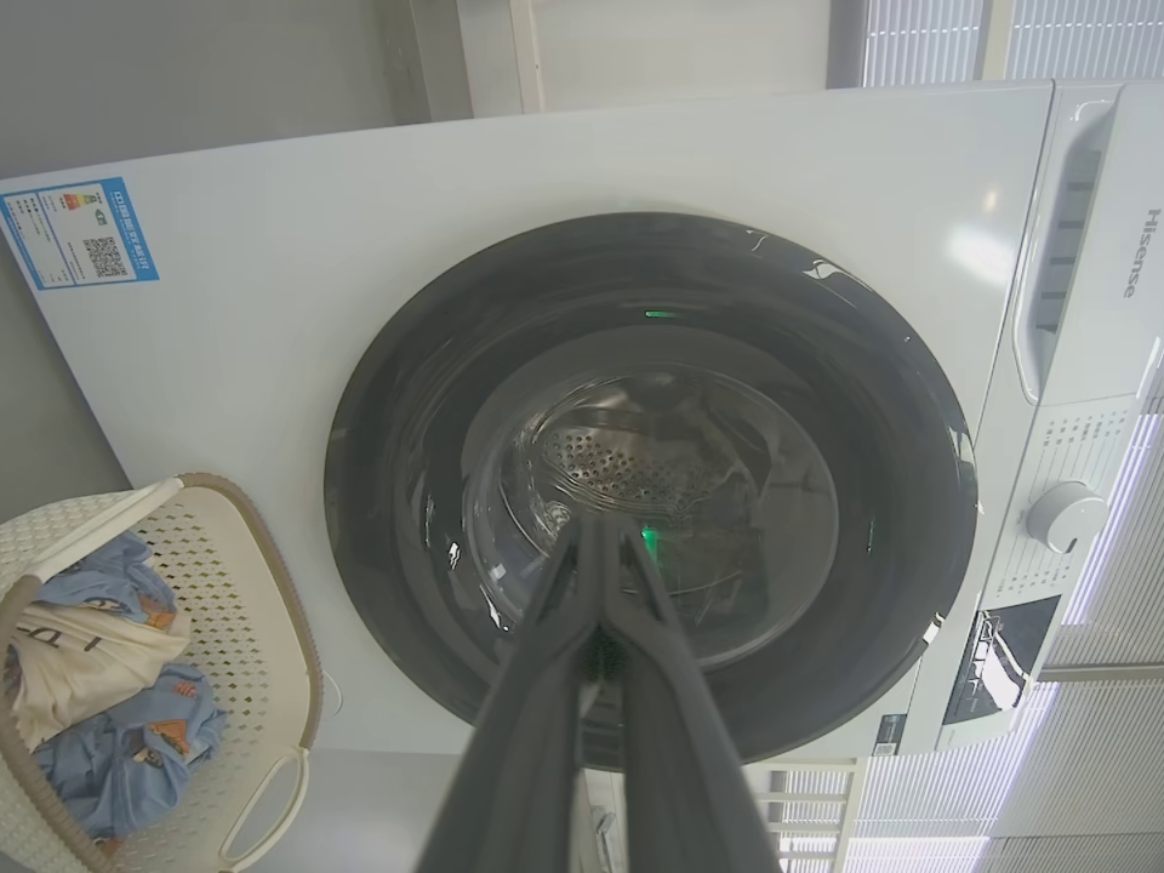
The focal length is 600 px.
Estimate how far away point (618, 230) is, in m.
0.357
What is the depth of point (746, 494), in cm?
50.6
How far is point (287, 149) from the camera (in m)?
0.370
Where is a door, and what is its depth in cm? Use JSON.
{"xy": [386, 400], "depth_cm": 41.4}
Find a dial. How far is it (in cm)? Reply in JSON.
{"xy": [1059, 515], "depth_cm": 45.5}
